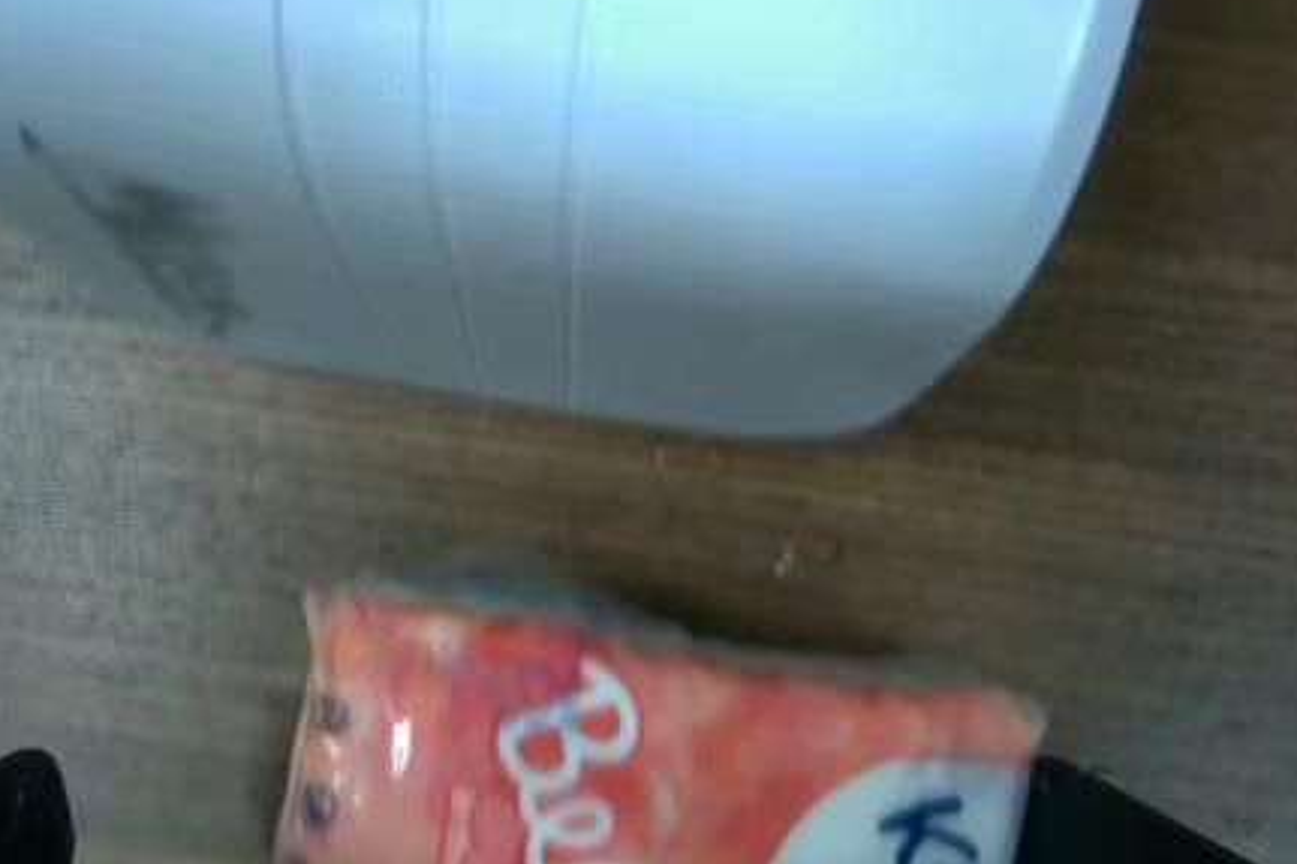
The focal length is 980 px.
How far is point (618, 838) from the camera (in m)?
0.087
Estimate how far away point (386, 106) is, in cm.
6.6
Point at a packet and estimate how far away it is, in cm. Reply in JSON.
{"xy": [603, 808], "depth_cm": 8.7}
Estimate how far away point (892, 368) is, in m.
0.087
